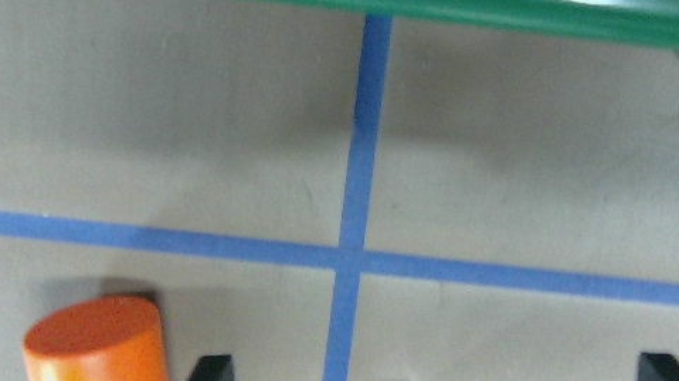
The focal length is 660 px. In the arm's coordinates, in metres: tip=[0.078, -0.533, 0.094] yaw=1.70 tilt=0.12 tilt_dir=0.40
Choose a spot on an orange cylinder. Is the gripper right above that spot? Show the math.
Orange cylinder: at (95, 366)
Going straight down, the gripper lands at: (411, 219)
Gap right in the image: about -0.108 m
Gap up in the image: about -0.032 m
Image right, in the arm's axes = (cos(yaw), sin(yaw)) = (cos(1.70), sin(1.70)) = (-0.129, 0.992)
Image up, in the arm's axes = (-sin(yaw), cos(yaw)) = (-0.992, -0.129)
Move = gap right * image right + gap up * image up = -0.108 * (-0.129, 0.992) + (-0.032) * (-0.992, -0.129) = (0.046, -0.103) m
Target = tip + move = (0.078, -0.533) + (0.046, -0.103) = (0.124, -0.636) m
Length of the move = sqrt(0.046^2 + (-0.103)^2) = 0.113 m
Lined up (within 0.02 m)? 0.113 >= 0.02, so no
